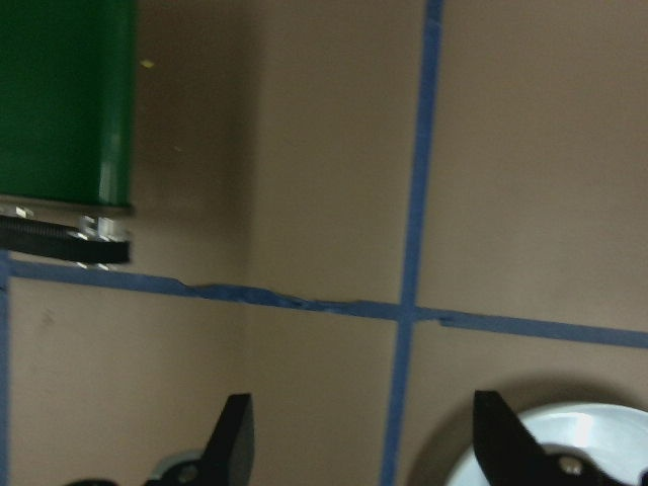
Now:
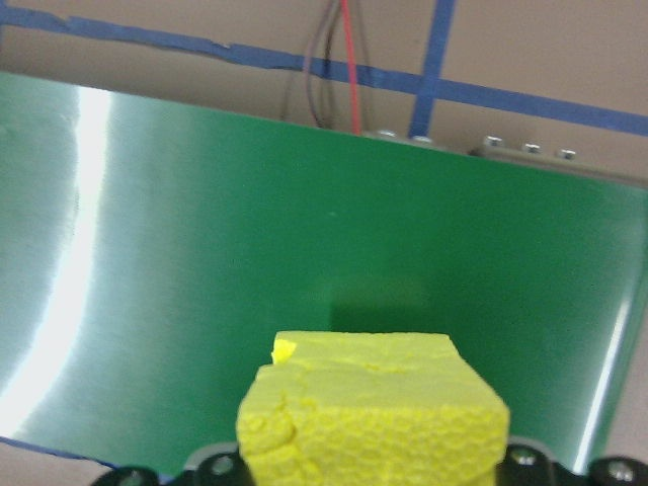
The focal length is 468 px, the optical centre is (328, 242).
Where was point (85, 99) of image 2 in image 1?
out of view
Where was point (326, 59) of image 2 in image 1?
out of view
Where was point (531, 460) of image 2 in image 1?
on the gripper
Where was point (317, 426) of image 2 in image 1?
out of view
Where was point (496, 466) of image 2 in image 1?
on the gripper
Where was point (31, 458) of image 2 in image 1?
out of view
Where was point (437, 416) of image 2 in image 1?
out of view
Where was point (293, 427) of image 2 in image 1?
out of view
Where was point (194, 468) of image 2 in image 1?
on the gripper
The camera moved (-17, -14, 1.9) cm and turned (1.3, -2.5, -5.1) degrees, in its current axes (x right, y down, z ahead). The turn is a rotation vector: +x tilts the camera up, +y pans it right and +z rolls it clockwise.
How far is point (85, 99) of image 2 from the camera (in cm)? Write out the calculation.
In image 1: out of view, so can't triangulate
Depth ≈ 17.6 cm
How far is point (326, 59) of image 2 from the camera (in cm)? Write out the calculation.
In image 1: out of view, so can't triangulate
Depth ≈ 23.9 cm
